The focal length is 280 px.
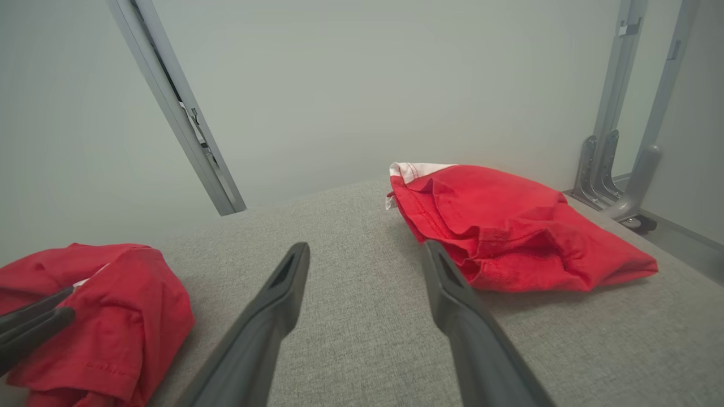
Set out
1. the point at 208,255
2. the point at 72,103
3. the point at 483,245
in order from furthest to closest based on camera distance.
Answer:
1. the point at 72,103
2. the point at 208,255
3. the point at 483,245

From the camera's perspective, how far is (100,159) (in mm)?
618

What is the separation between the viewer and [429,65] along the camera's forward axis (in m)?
0.619

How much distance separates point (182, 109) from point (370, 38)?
1.423 feet

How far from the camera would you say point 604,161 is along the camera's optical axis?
780 millimetres

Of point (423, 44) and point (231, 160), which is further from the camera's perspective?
point (231, 160)

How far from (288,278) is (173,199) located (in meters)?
0.757

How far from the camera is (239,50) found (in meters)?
0.561

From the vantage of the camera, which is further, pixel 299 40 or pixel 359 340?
pixel 299 40

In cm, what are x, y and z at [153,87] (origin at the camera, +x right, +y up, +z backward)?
(-42.9, 29.0, -56.8)

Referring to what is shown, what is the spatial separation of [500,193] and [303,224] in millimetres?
225

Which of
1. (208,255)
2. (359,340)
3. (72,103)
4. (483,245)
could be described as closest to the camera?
(483,245)

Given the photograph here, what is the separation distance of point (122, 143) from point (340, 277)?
66.6 cm

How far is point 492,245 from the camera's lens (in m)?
0.182

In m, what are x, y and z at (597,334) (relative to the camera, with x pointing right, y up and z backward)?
(0.152, -0.070, -0.173)

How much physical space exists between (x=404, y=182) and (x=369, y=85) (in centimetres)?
45.2

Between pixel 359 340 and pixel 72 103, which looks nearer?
pixel 359 340

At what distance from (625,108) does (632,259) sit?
2.595 feet

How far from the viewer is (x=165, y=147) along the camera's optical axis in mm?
630

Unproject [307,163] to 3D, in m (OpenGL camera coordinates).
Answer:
(-0.133, 0.159, -0.702)

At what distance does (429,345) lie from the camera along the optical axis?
7.35 inches

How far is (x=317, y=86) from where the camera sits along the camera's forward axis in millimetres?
614

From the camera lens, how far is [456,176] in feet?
0.916
